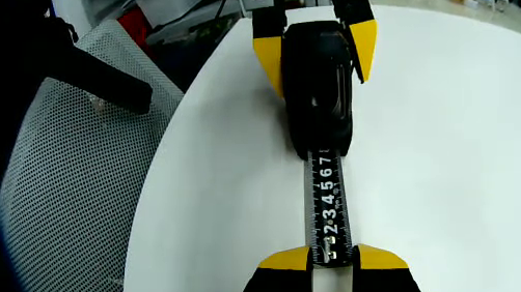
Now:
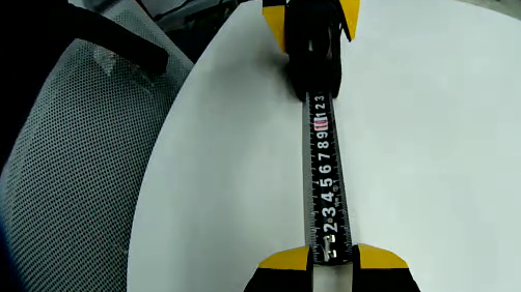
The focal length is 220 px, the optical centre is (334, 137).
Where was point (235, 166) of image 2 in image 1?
[226, 234]
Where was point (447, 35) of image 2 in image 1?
[463, 65]
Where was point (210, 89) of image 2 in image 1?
[198, 131]
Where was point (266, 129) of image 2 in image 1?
[260, 193]
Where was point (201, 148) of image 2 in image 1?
[190, 207]
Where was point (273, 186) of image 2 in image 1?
hidden
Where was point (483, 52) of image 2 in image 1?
[501, 84]
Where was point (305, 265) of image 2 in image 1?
on the gripper
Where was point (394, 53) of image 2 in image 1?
[408, 91]
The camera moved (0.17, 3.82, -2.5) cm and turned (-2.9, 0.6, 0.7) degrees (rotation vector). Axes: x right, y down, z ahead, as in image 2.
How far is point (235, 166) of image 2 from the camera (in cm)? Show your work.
Match in image 1: (226, 234)
Lens distortion: too large to triangulate
Depth ≈ 15.1 cm
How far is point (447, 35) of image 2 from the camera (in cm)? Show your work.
Match in image 1: (463, 65)
Lens distortion: too large to triangulate
Depth ≈ 26.2 cm
